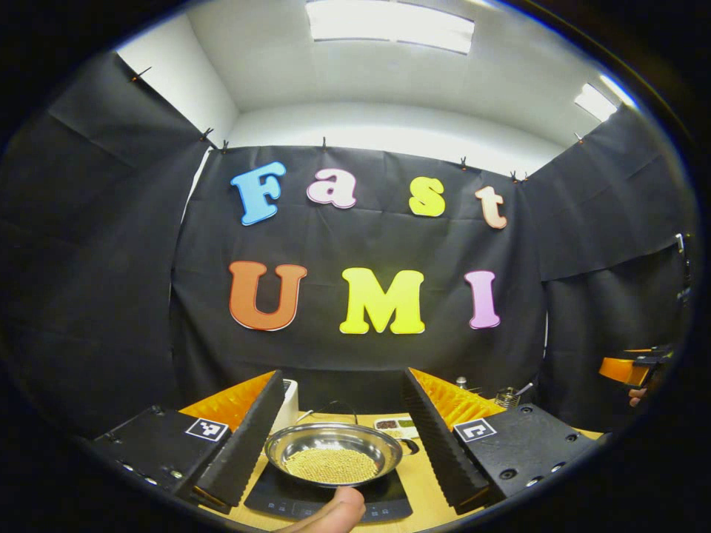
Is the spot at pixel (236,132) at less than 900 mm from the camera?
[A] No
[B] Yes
[A]
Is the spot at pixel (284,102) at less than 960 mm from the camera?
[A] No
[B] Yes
[A]
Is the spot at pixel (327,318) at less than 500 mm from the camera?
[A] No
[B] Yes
[A]
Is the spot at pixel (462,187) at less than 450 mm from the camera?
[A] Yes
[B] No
[B]
